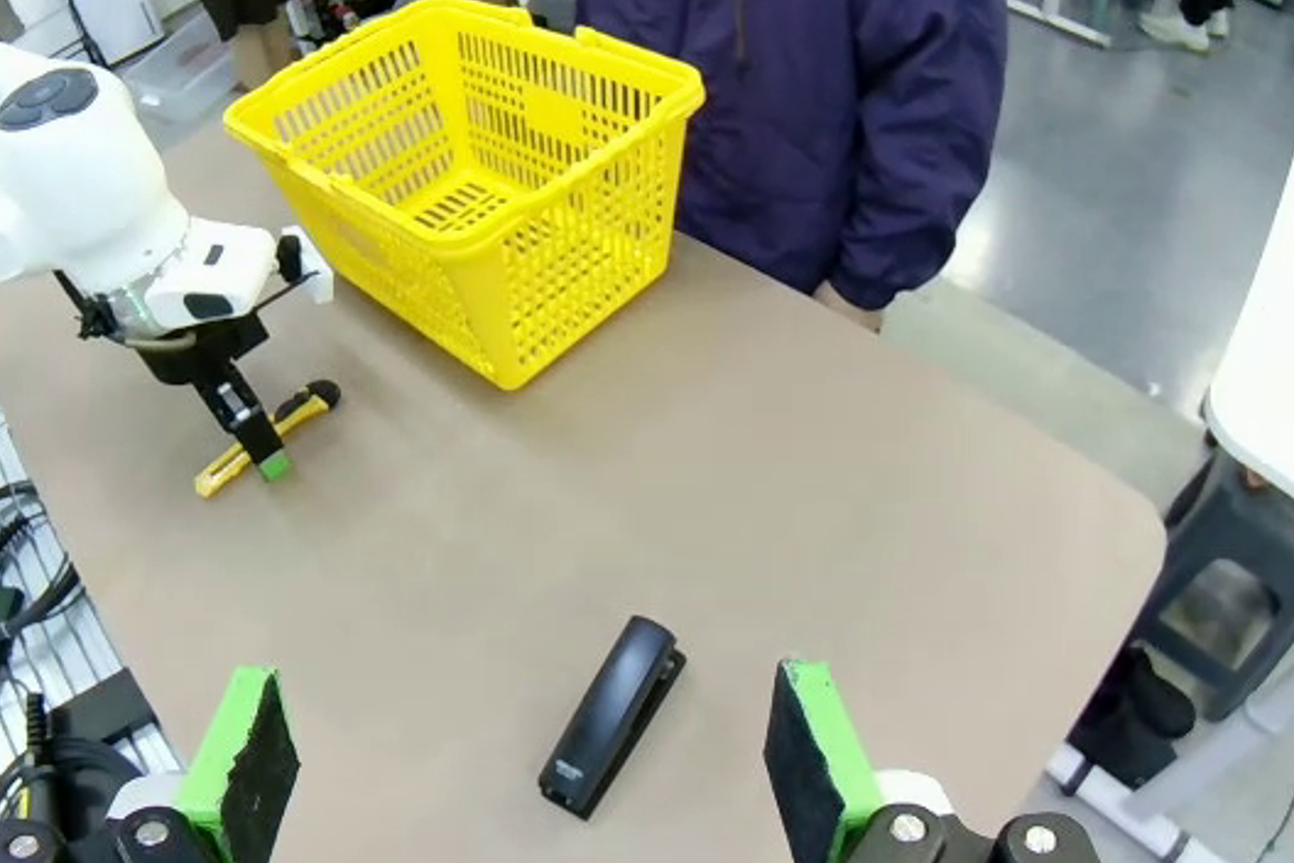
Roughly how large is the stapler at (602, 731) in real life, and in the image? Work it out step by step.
Physical size ≈ 11.8 cm
Opposite edges: (558, 806), (665, 627)
Size in the image = √((665 - 558)² + (806 - 627)²) = 209 px
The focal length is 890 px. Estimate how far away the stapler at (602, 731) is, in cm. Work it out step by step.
Depth = focal length × physical size / size in the image = 890 × 11.8 / 209 = 50.2 cm
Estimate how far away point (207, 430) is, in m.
0.75
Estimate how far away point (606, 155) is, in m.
0.57
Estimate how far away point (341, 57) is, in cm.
77.1
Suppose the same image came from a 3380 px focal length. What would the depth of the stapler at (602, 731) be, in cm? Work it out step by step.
Depth = focal length × physical size / size in the image = 3380 × 11.8 / 209 = 190.8 cm
